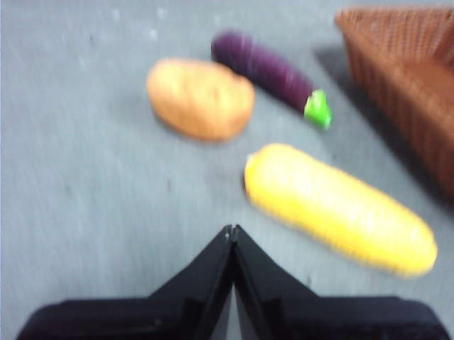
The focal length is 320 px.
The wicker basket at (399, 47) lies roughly 15.5 inches from the fingertips.
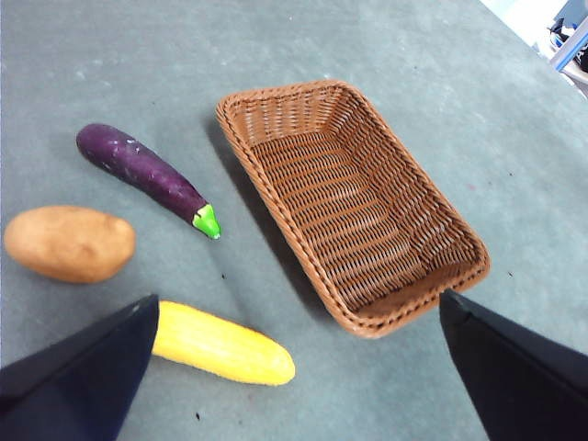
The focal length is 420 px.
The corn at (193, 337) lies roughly 8.5 inches from the fingertips.
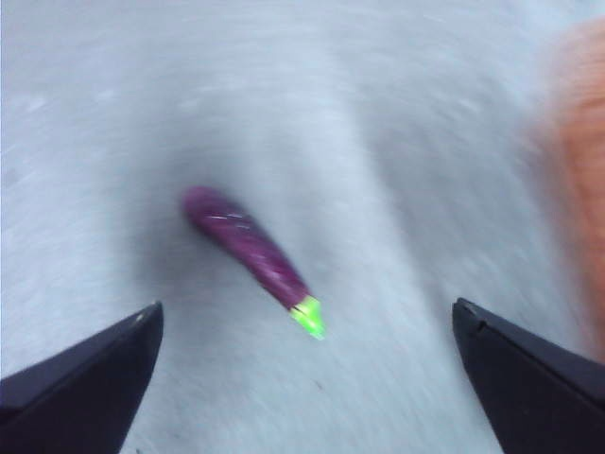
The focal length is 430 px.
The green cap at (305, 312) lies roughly 9.6 inches from the fingertips.
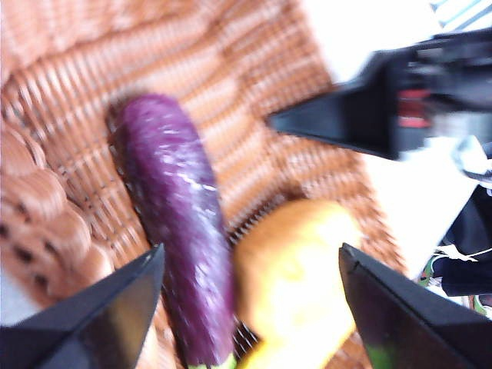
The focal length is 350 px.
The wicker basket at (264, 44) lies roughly 6.1 inches from the fingertips.
